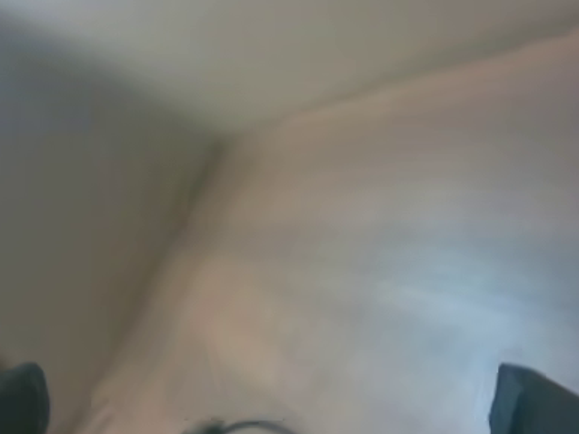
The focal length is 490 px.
distance from camera to the point at column 133, row 379 = 84.9 centimeters
the point at column 136, row 198 depth from viewpoint = 106.8 centimeters
the point at column 47, row 45 / the point at column 316, row 328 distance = 83.9 centimeters
far object the point at column 47, row 45 vs the point at column 316, row 328 = the point at column 47, row 45
estimated depth of the point at column 15, row 81 = 94.7 centimeters
